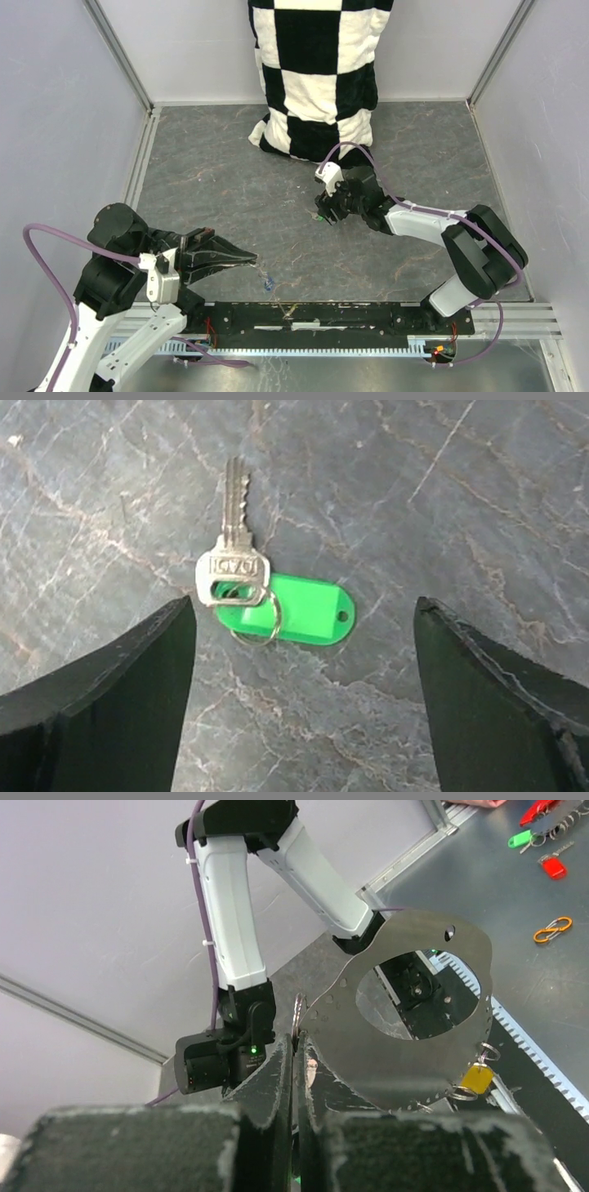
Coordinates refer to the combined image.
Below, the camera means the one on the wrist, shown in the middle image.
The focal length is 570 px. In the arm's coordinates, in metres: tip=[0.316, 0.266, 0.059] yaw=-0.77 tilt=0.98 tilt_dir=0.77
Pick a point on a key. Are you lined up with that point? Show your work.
Key: pixel (277, 606)
Spot straight below the gripper: (298, 607)
Error right in the picture ≈ -0.008 m
Error up in the picture ≈ 0.001 m
Picture right, in the arm's axes = (cos(yaw), sin(yaw)) = (cos(-0.77), sin(-0.77)) = (0.718, -0.696)
Picture up, in the arm's axes = (-sin(yaw), cos(yaw)) = (0.696, 0.718)
Move = error right · picture right + error up · picture up = -0.008 · (0.718, -0.696) + 0.001 · (0.696, 0.718) = (-0.005, 0.006) m
New position = tip + move = (0.316, 0.266) + (-0.005, 0.006) = (0.311, 0.272) m
Distance to move = √((-0.005)² + 0.006²) = 0.008 m
Lined up (within 0.02 m)? 0.008 < 0.02, so yes
